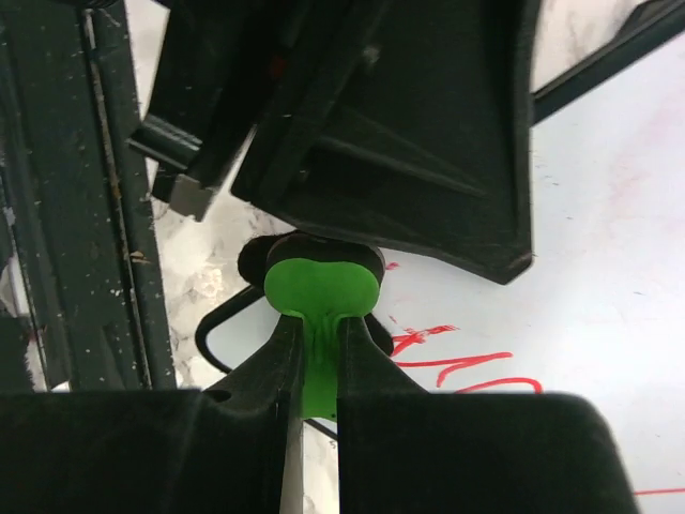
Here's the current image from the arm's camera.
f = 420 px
est. distance the board at <609, 268> to the green eraser at <322, 287> ... 4.0 inches
distant one of the board at <609, 268>, the green eraser at <322, 287> ... the board
viewer distance to the point at <405, 147> ... 3.7 inches
which farther the point at <80, 362> vs the point at <167, 175> ... the point at <80, 362>
distance camera to the point at <642, 202> ... 5.2 inches
depth reading for the point at <451, 20> ... 3.0 inches
proximity winner the point at <462, 224> vs the point at <391, 105> ... the point at <391, 105>
